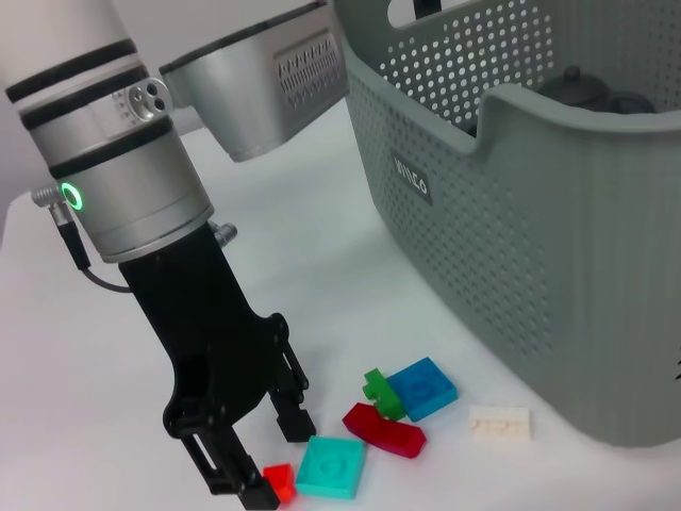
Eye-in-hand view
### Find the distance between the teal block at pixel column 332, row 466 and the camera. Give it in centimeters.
34.9

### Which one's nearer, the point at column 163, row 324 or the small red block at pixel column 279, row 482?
point at column 163, row 324

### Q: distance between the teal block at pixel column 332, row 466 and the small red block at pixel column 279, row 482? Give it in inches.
1.2

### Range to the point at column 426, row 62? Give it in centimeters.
53.6

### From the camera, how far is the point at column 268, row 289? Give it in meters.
0.504

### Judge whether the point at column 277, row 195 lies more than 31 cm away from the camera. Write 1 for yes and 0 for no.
1

